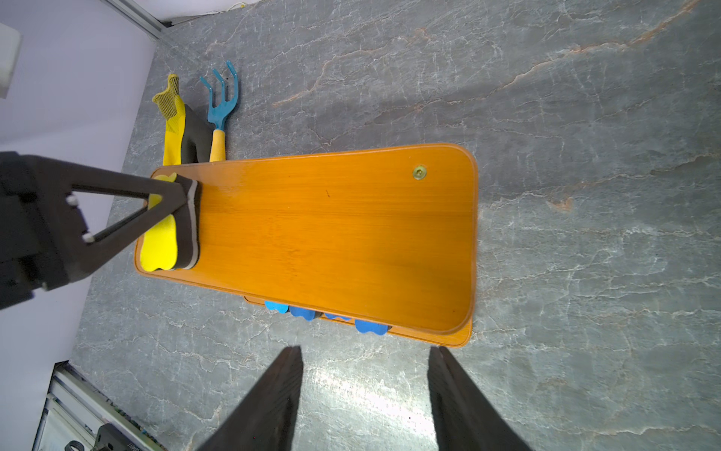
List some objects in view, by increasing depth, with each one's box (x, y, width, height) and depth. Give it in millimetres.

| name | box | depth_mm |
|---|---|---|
| orange wooden rack | [135, 144, 343, 203] | 148 |
| blue plastic object | [200, 61, 40, 70] | 439 |
| blue garden fork | [200, 61, 40, 101] | 439 |

